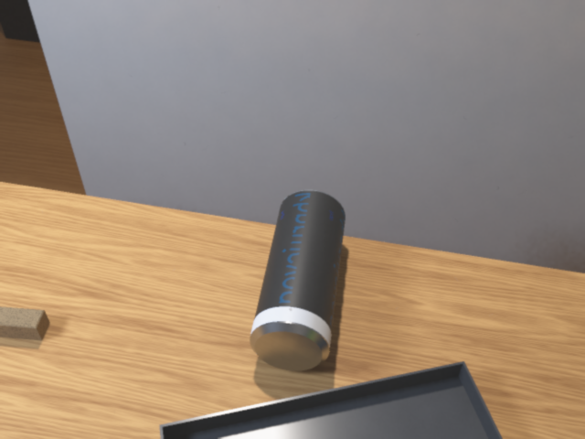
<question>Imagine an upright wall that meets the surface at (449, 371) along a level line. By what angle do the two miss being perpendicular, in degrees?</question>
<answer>90 degrees</answer>
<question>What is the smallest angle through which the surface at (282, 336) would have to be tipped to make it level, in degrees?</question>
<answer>89 degrees</answer>
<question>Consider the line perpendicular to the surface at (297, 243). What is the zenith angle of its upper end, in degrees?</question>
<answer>10 degrees</answer>
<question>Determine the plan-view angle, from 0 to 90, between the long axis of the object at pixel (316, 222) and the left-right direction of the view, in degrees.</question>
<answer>82 degrees</answer>
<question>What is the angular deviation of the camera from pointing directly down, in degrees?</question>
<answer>45 degrees</answer>
